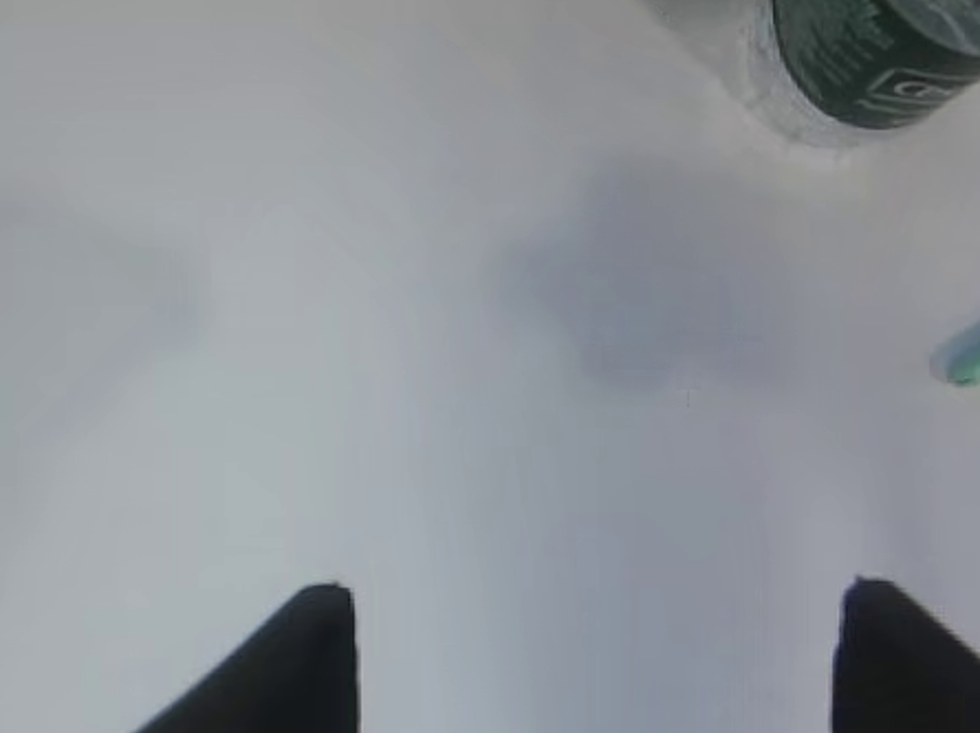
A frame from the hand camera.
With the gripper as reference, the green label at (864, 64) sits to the right.
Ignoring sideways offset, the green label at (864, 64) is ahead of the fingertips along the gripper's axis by 179 mm.
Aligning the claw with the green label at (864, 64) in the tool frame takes 68 mm right and 48 mm up.
